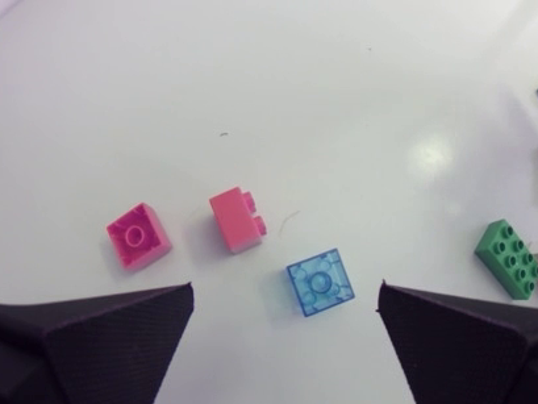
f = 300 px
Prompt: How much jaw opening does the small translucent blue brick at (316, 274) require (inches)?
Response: 1.2

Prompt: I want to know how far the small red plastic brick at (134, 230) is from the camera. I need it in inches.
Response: 6.8

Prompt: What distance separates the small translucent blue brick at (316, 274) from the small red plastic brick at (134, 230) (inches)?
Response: 4.5

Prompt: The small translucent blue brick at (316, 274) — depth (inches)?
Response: 6.6

